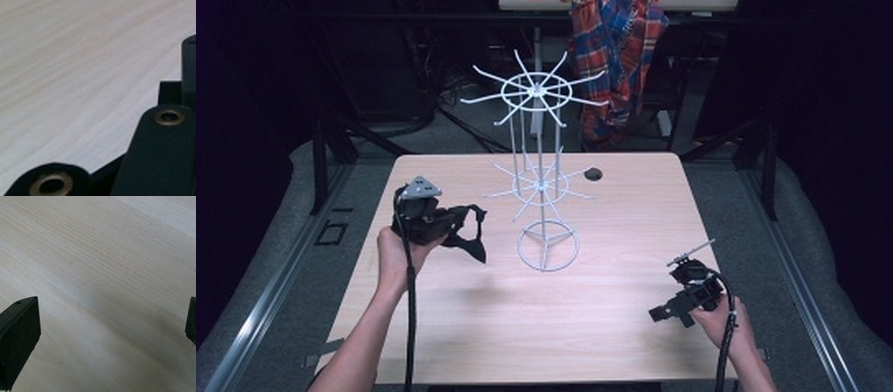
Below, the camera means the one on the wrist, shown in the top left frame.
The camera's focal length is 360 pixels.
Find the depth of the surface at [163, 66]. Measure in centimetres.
32.3 cm
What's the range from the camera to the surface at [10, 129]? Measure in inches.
12.6 in
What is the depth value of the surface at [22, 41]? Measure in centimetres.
36.6 cm
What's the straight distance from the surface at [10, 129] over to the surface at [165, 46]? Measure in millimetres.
150 mm
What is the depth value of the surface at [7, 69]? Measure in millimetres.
351 mm
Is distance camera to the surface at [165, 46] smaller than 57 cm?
yes
